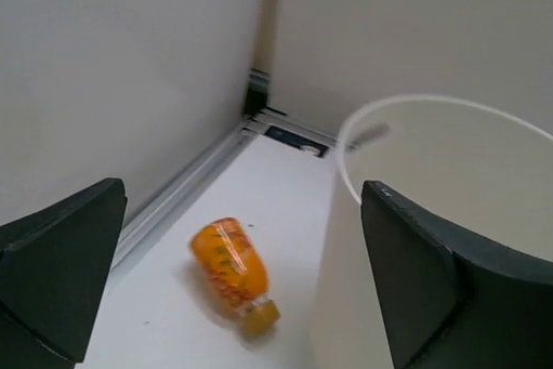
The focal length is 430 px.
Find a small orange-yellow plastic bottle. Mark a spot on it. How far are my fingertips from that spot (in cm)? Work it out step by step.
Where the fingertips would meet: pixel (240, 189), depth ≈ 14.9 cm
Small orange-yellow plastic bottle: pixel (222, 248), depth ≈ 44.4 cm
Forward = object depth - fingertip depth = 44.4 - 14.9 = 29.5 cm
Right of the fingertips ≈ -3.0 cm
Down from the fingertips ≈ 9.5 cm
Distance = √(forward² + right² + down²) = √(29.5² + (-3.0)² + 9.5²) = 31.1 cm
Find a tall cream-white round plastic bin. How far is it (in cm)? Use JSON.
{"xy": [443, 150], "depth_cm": 38.5}
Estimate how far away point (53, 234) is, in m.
0.100
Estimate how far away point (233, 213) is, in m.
0.571
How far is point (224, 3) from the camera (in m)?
0.580
